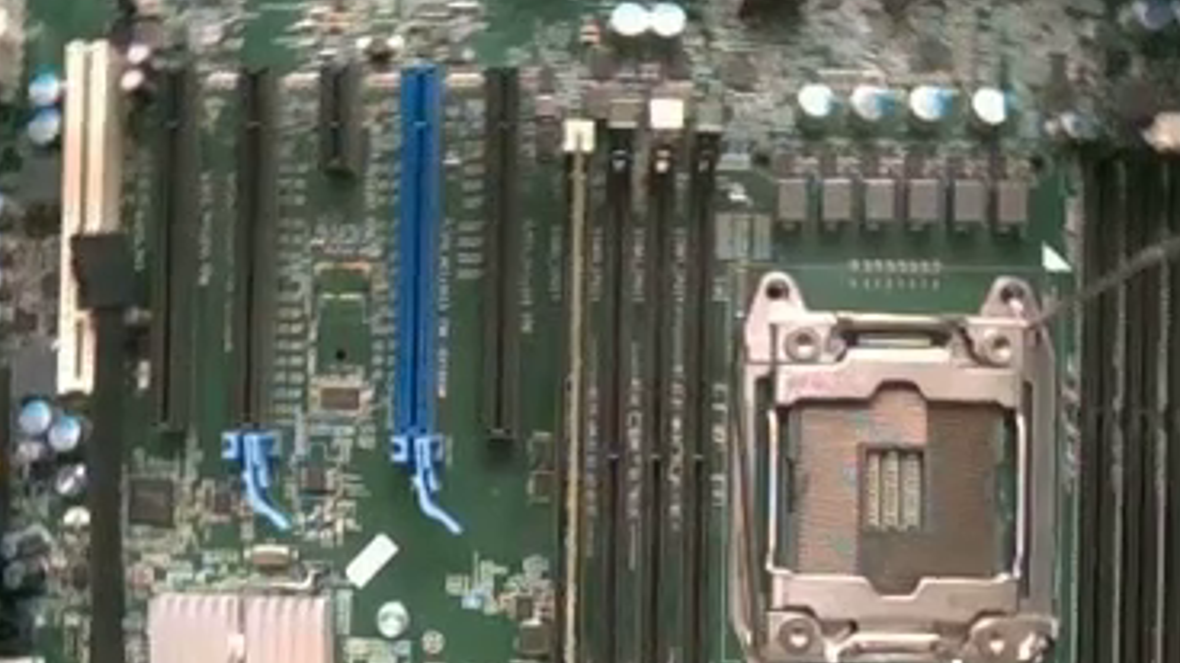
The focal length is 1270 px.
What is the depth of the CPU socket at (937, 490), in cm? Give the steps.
Actual size ≈ 7.7 cm
Edges: (733, 485), (1053, 494)
Apparent size = √((1053 − 733)² + (494 − 485)²) = 320 px
Depth = focal length × actual size / apparent size = 1270 × 7.7 / 320 = 30.6 cm
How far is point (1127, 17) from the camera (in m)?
0.30
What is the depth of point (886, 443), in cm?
30.3
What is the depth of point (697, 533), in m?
0.30
